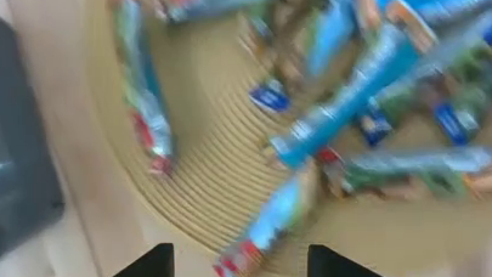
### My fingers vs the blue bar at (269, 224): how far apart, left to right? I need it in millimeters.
That's 34 millimeters right.

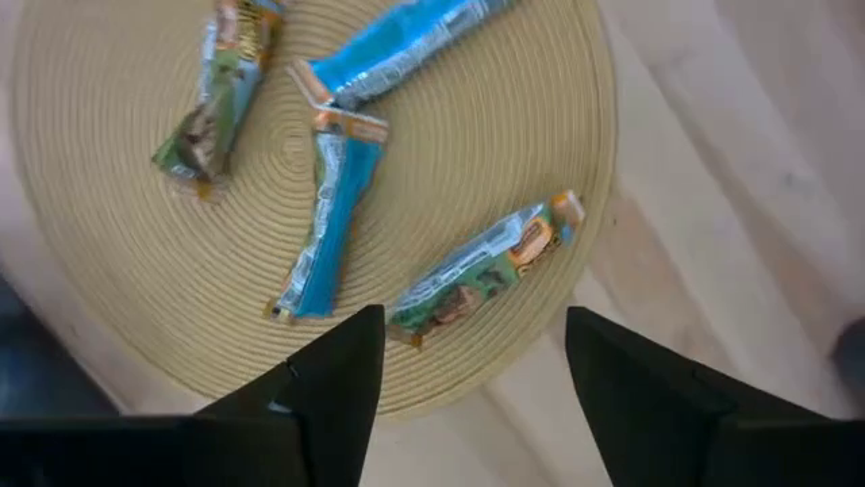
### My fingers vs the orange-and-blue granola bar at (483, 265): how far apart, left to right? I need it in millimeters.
That's 15 millimeters right.

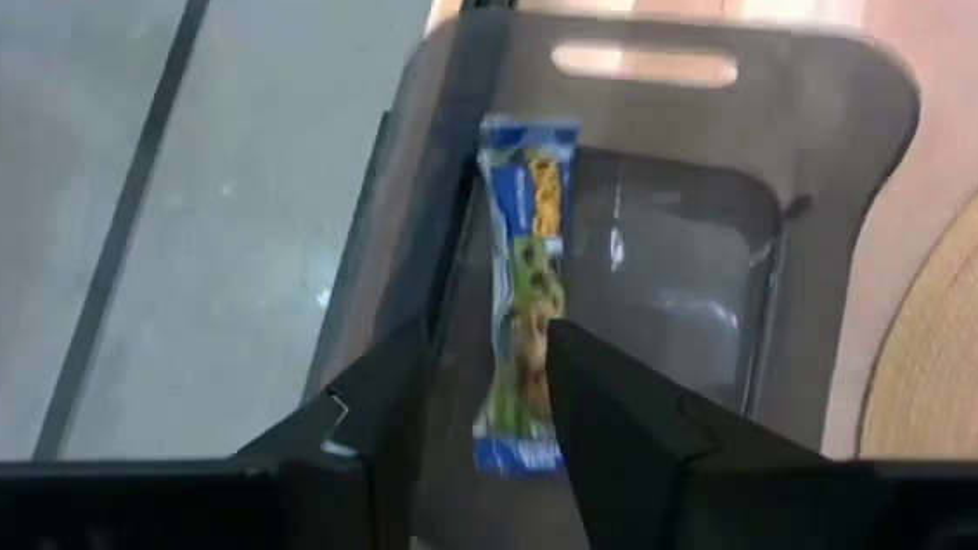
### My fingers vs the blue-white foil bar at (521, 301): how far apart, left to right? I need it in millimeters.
That's 21 millimeters right.

